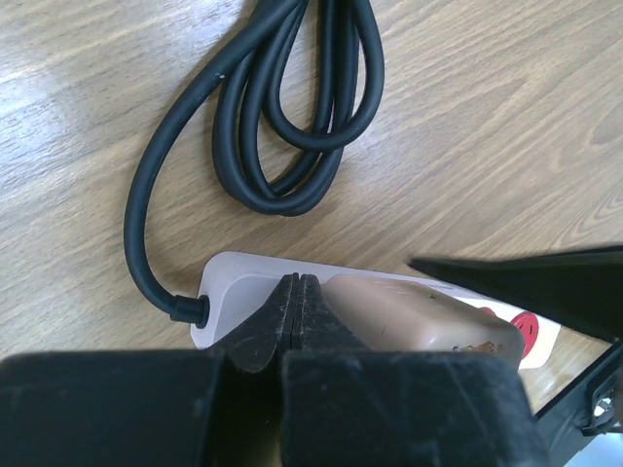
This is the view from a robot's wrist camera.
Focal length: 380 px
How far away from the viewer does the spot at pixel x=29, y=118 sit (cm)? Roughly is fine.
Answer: 12 cm from the camera.
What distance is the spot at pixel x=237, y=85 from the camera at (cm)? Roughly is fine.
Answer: Looks like 13 cm.
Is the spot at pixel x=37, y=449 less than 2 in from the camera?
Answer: Yes.
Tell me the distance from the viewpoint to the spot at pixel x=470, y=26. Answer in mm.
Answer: Depth: 183 mm.
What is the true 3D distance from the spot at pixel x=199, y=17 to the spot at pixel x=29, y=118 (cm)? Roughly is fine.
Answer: About 6 cm, straight-line.
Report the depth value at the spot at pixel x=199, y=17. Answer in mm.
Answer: Estimated at 131 mm.
